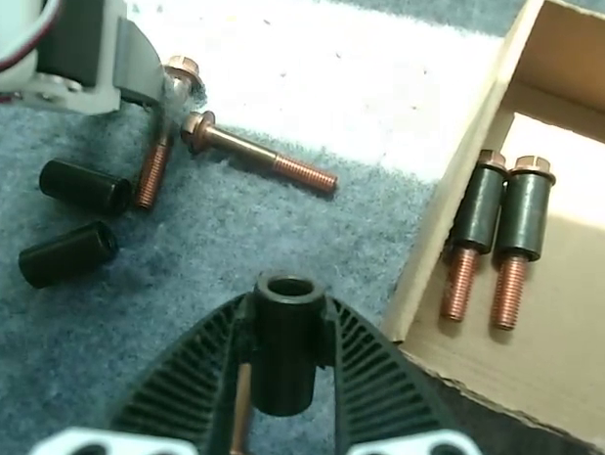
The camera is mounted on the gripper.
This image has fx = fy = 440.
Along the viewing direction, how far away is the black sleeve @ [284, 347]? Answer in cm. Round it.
About 12 cm.
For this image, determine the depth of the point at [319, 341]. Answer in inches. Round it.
About 5 in.
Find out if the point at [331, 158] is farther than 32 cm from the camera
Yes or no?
No.
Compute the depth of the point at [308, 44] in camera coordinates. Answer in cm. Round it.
About 23 cm.
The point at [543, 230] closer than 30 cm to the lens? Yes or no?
Yes.
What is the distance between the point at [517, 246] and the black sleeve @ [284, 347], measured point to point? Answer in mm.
About 109 mm.
